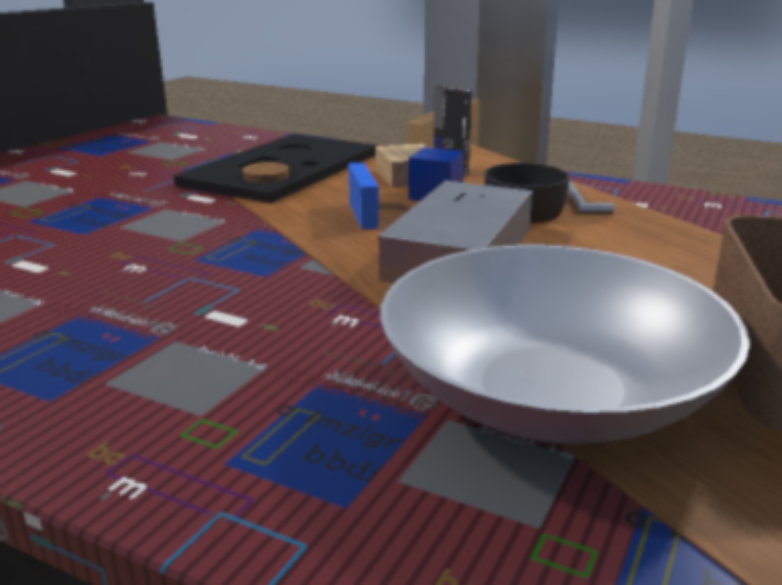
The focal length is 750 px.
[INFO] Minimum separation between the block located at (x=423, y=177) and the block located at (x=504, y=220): 3.9 cm
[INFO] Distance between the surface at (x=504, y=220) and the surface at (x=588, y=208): 14.3 cm
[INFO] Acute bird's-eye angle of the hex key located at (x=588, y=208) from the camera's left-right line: 89 degrees
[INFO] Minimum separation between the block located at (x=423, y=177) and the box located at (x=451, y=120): 4.5 cm
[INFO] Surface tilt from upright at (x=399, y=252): 0 degrees
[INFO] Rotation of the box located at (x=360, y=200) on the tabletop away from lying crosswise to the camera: 79 degrees
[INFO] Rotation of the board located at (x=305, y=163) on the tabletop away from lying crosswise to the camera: 62 degrees
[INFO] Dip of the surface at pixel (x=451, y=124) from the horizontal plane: 90 degrees
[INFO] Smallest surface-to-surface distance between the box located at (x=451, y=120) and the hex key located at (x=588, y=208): 9.4 cm
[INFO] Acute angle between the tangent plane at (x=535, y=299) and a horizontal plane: 43 degrees
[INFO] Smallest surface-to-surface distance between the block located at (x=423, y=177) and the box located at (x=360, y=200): 3.9 cm
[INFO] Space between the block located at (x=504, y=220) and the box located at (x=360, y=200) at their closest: 4.1 cm
